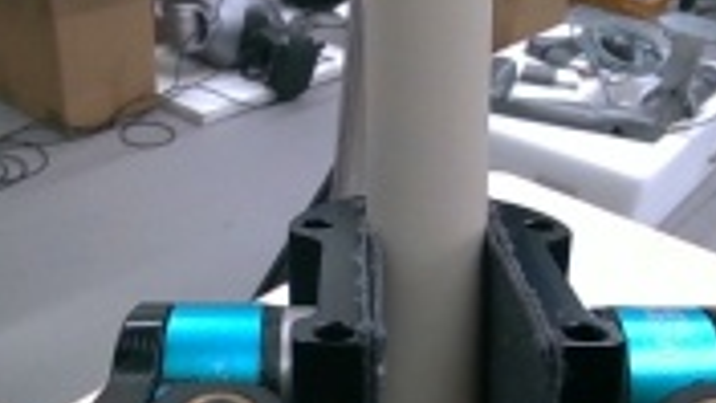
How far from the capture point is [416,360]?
3.73 inches

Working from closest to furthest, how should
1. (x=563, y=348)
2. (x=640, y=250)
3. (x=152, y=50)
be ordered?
(x=563, y=348), (x=640, y=250), (x=152, y=50)

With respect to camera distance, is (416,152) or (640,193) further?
(640,193)

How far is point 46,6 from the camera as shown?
203.4cm

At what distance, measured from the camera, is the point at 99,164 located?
81.30 inches

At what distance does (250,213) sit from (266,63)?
2.316 ft

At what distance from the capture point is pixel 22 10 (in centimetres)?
211.1

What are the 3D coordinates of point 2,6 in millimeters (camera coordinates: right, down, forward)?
(-879, -481, 2162)

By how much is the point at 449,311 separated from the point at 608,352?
22mm

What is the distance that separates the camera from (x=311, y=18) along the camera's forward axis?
289.2 centimetres

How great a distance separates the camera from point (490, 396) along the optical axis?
0.309 feet

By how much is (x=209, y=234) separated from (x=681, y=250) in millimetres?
1297

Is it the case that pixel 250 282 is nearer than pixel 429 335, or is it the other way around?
pixel 429 335

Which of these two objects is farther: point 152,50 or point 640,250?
point 152,50

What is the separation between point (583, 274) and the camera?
619mm

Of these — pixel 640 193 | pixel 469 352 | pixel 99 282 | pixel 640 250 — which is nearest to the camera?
pixel 469 352

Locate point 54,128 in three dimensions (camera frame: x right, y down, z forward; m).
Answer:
(-0.770, -0.185, 2.222)

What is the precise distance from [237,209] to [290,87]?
599 millimetres

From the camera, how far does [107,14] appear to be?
2148mm

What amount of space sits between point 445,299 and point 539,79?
2.12 m

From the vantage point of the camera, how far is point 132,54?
7.399 ft

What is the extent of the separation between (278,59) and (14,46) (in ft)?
2.23

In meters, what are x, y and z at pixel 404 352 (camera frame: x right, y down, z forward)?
(0.005, 0.016, 0.095)
